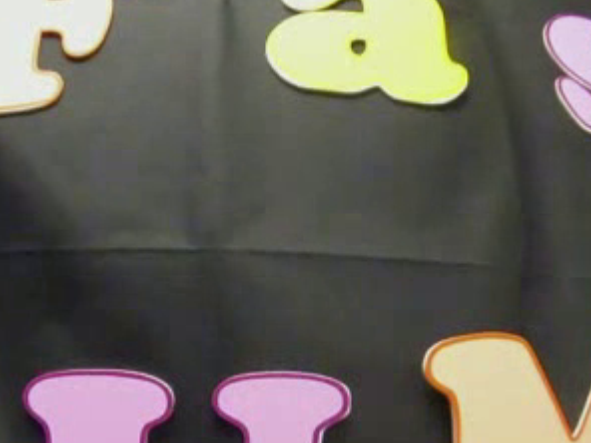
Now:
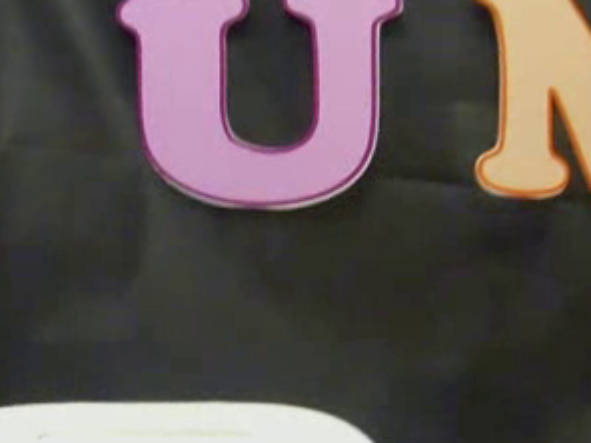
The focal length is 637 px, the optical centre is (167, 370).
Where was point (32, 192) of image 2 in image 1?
out of view
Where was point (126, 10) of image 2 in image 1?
[35, 395]
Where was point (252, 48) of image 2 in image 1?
out of view
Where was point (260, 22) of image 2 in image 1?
[187, 423]
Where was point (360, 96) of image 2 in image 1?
out of view
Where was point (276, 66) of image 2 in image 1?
out of view
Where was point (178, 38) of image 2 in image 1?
out of view
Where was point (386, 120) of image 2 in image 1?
out of view
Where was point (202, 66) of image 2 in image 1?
out of view
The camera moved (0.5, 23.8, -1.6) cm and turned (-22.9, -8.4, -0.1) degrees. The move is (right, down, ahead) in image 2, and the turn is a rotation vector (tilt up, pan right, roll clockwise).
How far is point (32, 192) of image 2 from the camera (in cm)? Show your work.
Same point in image 1: out of view, so can't triangulate
Depth: about 64.1 cm
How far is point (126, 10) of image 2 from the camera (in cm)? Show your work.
Same point in image 1: (35, 395)
Lens distortion: too large to triangulate
Depth: about 60.5 cm
